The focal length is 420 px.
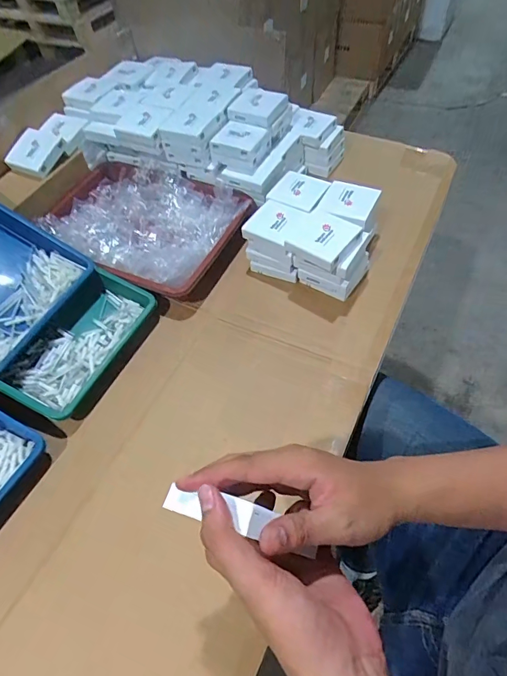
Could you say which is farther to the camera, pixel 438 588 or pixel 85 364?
pixel 85 364

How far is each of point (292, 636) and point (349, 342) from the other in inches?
17.79

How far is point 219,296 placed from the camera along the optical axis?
69.9 cm

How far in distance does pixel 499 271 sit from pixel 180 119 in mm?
1435

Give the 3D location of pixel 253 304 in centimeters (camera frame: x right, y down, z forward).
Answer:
(0.0, -5.5, 69.1)

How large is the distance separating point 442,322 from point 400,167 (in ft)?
2.554

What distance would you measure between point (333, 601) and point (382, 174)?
32.72 inches

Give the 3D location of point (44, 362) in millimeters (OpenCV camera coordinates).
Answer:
(-308, 37, 619)

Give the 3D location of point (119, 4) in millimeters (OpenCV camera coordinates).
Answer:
(-431, -1070, 1345)

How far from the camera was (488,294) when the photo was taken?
1.585m

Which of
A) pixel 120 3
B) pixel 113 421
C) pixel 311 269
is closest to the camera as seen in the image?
pixel 113 421

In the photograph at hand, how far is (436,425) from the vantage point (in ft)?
1.765

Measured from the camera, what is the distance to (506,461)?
13.86 inches

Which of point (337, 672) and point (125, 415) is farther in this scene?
point (125, 415)

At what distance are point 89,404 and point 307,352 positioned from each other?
0.330m

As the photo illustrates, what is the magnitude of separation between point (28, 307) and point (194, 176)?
1.228ft

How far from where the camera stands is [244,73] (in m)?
0.801

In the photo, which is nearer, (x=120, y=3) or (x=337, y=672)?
(x=337, y=672)

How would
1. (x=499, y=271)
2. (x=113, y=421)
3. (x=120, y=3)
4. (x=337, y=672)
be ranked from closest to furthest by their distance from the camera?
(x=337, y=672), (x=113, y=421), (x=120, y=3), (x=499, y=271)

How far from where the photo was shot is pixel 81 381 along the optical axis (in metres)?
0.606

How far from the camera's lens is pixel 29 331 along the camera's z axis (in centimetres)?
62.2

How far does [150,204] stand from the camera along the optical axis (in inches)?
31.27

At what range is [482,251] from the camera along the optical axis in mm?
1705
